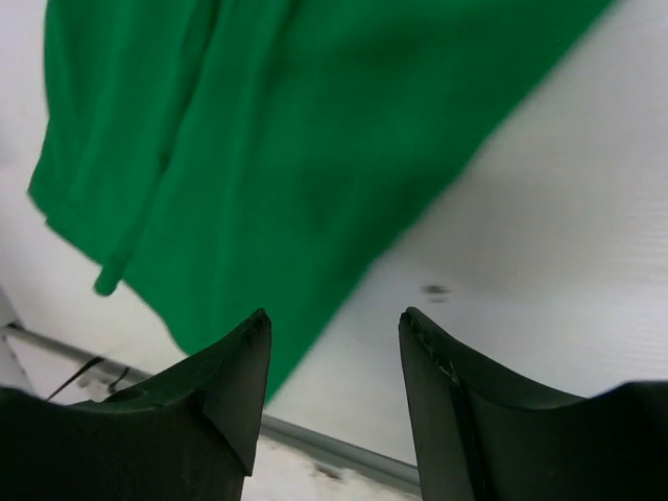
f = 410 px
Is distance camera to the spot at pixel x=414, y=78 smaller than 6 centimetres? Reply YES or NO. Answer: NO
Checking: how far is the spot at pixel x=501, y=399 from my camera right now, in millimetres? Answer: 66 millimetres
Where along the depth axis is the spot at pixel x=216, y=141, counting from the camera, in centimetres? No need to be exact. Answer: 19 centimetres
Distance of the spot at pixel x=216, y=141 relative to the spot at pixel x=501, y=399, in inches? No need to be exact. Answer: 7 inches
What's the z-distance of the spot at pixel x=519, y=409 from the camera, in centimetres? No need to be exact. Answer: 5 centimetres
